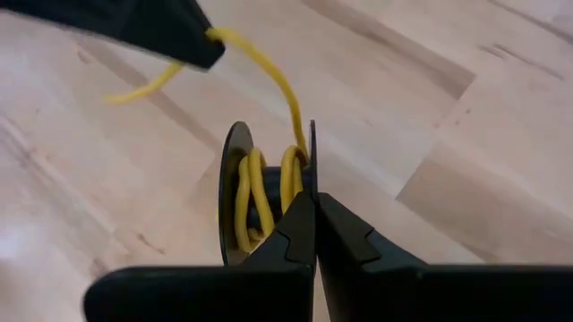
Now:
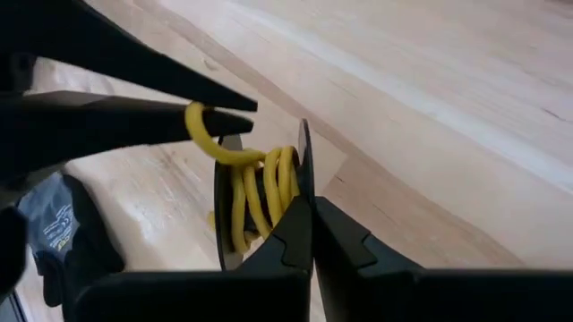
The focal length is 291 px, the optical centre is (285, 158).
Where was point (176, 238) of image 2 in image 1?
[33, 247]
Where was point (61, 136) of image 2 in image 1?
out of view
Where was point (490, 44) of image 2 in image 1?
[334, 67]
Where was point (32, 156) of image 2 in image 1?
moved
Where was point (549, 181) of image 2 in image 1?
[369, 177]
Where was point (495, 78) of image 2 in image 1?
[337, 95]
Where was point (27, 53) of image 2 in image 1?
moved
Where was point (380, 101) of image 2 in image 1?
[249, 108]
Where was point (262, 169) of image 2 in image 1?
moved
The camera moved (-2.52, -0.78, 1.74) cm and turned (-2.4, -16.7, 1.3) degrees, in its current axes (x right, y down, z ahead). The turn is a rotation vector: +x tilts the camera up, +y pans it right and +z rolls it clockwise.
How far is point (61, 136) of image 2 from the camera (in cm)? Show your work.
In image 1: out of view, so can't triangulate
Depth ~ 8.1 cm
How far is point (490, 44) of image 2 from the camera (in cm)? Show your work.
In image 1: (334, 67)
Lens distortion: small
With the camera's turn undone = (334, 67) rotated by (2.4, 16.7, -1.3) degrees = (428, 41)
Shift in x = 428 - 490 = -62 px
Pixels from centre = 428 - 285 = 143 px
Depth = (focal length * move right - pixels from centre * move ahead) / shift = (291 * (-2.52) - 143 * 1.74) / (-62) = (-733.32 - 248.82) / (-62) = -982.14 / (-62) = 15.8 cm
